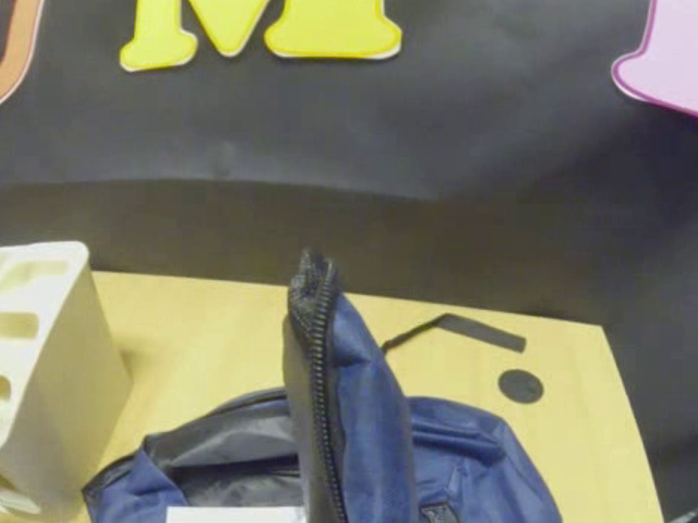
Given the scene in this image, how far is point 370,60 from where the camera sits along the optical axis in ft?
1.686

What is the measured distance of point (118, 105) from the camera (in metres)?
0.604

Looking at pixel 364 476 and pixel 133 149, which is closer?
pixel 364 476

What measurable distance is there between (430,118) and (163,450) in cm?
46.5

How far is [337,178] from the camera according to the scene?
0.589 metres

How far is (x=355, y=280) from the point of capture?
2.240 ft

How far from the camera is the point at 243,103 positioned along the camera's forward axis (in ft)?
1.868

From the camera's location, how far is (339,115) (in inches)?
21.74

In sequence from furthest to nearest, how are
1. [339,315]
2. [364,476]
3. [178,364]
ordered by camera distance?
[178,364], [339,315], [364,476]

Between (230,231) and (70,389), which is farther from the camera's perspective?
(230,231)

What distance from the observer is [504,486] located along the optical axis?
35.3 cm

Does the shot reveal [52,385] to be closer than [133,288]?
Yes

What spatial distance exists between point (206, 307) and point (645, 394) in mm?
672

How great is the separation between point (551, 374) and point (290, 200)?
407 mm

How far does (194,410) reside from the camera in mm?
500

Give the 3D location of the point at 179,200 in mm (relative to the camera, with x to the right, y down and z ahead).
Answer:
(-229, -107, 653)

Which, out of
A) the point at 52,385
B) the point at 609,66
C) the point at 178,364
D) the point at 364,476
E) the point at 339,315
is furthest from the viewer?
the point at 178,364

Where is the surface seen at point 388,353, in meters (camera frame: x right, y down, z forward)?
(0.049, 0.126, 0.589)

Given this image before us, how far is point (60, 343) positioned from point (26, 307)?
67 mm

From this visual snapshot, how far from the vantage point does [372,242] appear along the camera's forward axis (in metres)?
0.634

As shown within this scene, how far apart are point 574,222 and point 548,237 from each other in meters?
0.041

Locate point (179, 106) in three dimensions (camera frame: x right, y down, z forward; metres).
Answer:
(-0.214, -0.242, 0.588)

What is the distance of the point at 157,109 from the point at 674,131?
61.3cm
